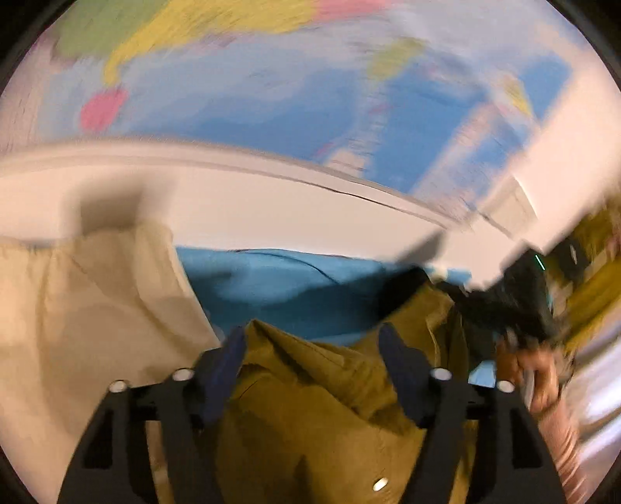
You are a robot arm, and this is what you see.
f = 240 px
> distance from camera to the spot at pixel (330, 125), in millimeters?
150
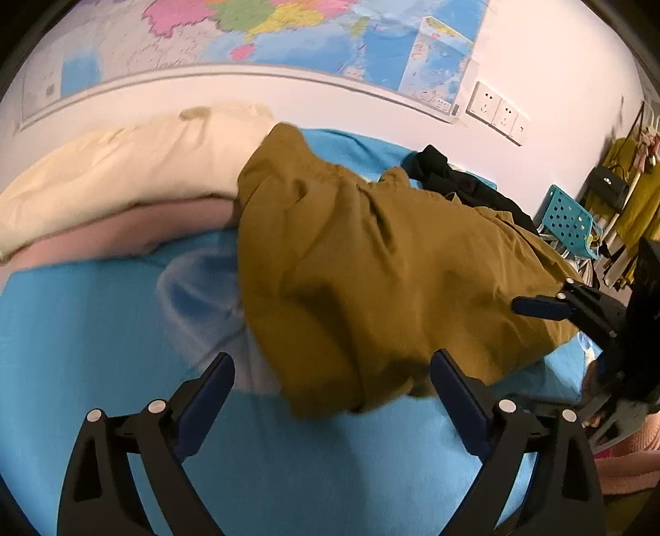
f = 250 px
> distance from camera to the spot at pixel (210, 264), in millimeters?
194
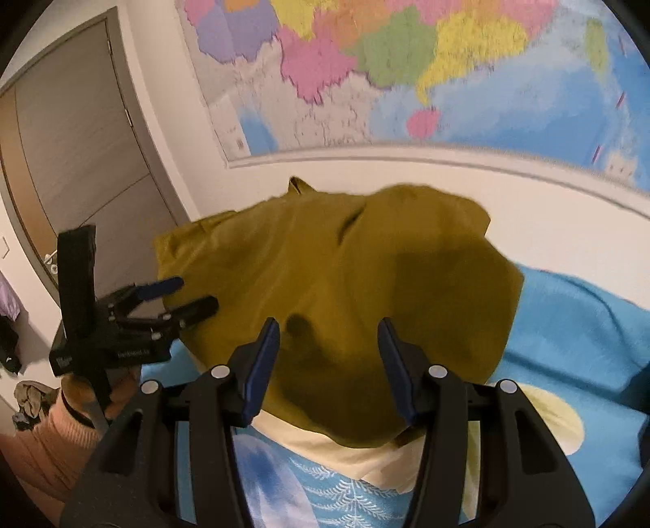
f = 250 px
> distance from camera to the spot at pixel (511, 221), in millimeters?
187
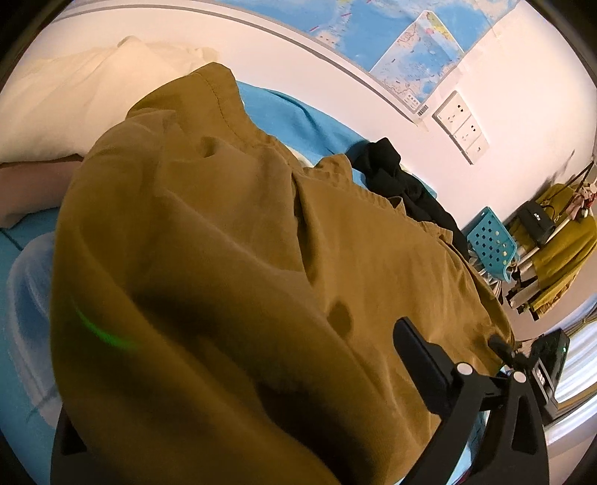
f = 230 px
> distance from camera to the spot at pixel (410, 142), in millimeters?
399
